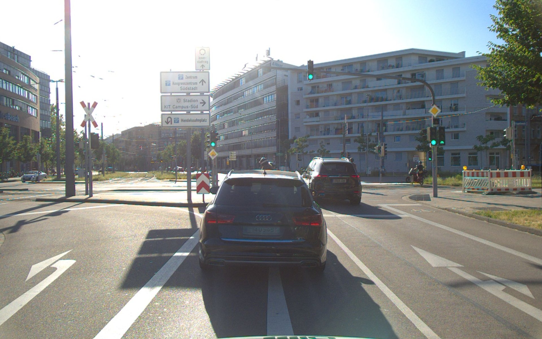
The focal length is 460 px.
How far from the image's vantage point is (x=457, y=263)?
736cm

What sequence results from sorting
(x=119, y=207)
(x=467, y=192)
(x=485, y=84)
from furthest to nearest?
(x=467, y=192) → (x=119, y=207) → (x=485, y=84)

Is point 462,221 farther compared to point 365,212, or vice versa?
point 365,212

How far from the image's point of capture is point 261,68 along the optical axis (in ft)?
67.4

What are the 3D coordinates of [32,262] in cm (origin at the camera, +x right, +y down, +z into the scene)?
(-414, 155, 776)

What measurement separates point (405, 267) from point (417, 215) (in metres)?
7.52

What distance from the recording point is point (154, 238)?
9784 millimetres

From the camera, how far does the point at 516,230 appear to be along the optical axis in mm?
11249

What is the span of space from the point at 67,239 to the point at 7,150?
68.5 meters

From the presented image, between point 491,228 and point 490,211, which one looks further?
point 490,211

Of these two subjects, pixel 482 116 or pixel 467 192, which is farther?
pixel 482 116

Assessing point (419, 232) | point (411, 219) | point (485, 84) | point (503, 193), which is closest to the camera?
point (419, 232)

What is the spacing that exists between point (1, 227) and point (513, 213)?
1440 centimetres

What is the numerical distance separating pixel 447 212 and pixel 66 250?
1142 cm

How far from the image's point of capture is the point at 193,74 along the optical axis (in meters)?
18.5

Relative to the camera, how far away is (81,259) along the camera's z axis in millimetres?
7847

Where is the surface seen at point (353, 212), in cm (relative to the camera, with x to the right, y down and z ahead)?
(256, 143, 1493)

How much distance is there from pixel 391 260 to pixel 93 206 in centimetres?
1445

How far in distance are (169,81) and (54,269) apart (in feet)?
40.7

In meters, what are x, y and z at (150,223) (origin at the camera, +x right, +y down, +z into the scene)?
(-3.38, 1.45, 12.32)

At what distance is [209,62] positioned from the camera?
1849cm

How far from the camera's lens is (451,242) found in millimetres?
9466

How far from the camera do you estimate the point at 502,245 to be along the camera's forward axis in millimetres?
9101
